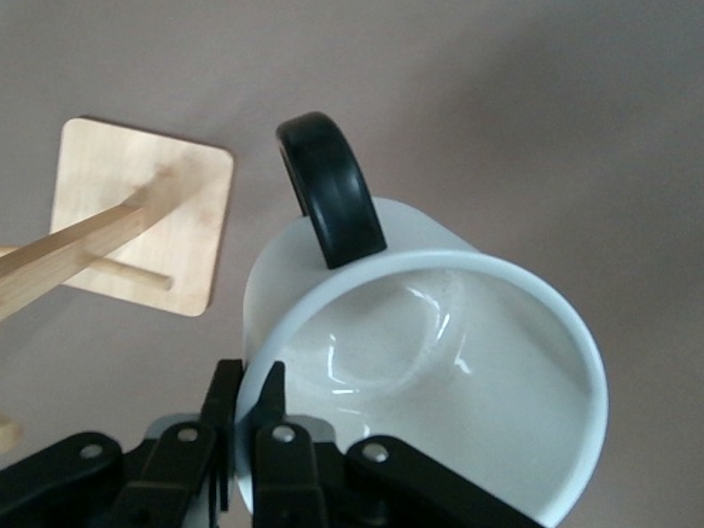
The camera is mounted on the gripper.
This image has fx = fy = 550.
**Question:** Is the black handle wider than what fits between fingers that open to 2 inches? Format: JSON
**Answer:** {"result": false}

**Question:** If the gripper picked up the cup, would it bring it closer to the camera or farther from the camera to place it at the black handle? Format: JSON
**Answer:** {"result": "closer"}

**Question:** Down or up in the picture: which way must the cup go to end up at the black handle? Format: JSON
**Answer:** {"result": "up"}

